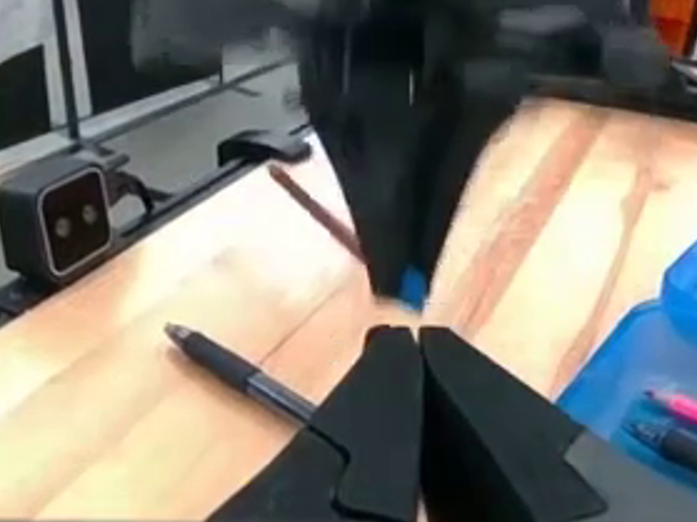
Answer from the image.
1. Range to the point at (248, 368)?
Roughly 0.325 metres.
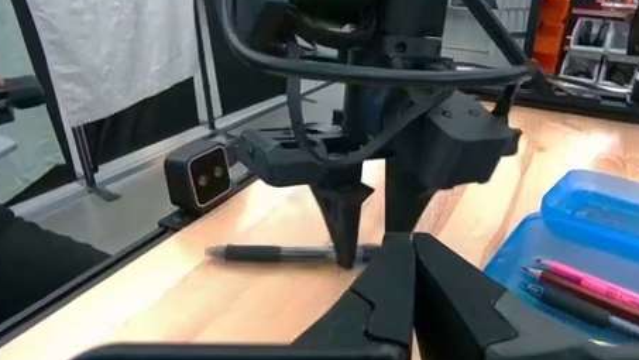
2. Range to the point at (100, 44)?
Roughly 2.119 metres.
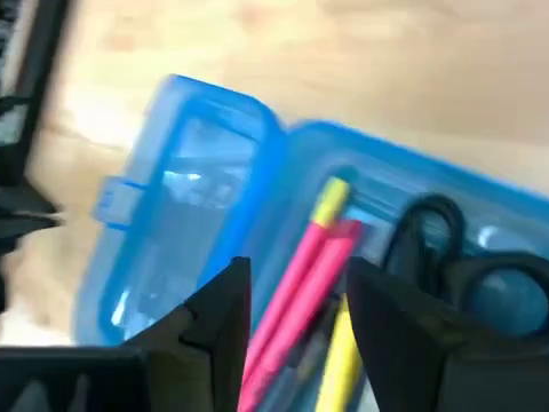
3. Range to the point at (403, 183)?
Roughly 0.165 metres.
